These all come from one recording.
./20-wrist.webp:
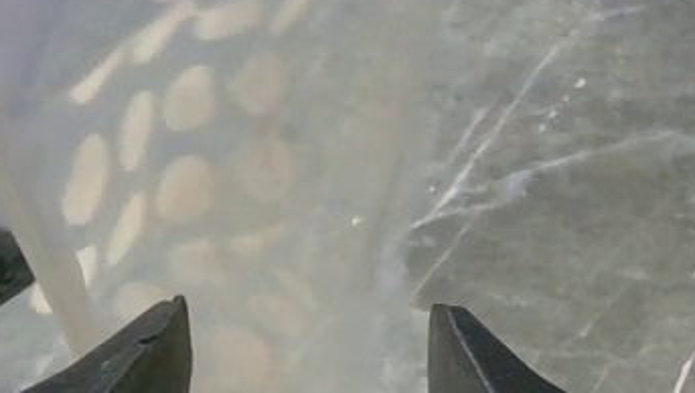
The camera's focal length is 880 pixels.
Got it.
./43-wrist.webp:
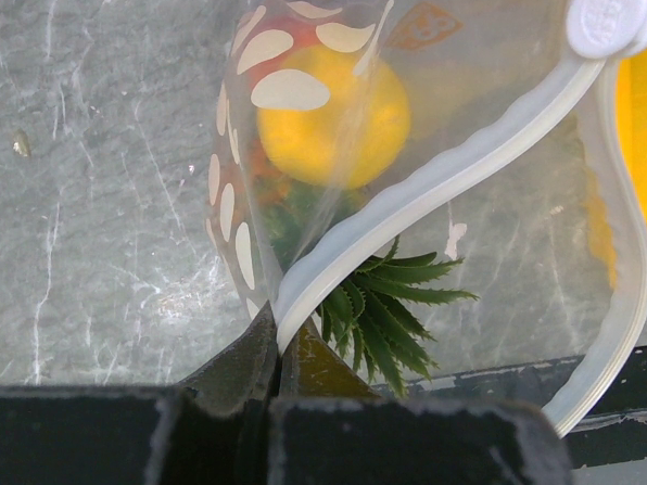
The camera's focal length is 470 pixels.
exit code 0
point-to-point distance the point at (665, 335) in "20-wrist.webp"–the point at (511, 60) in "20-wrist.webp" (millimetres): 165
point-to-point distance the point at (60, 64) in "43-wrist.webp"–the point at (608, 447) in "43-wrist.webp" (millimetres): 563
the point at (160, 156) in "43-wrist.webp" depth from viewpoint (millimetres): 354
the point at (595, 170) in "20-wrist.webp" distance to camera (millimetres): 439
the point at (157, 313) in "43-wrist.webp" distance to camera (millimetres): 388
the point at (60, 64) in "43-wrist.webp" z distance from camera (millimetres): 333
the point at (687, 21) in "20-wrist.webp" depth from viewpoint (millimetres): 432
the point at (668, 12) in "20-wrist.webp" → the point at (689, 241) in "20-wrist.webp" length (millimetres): 116
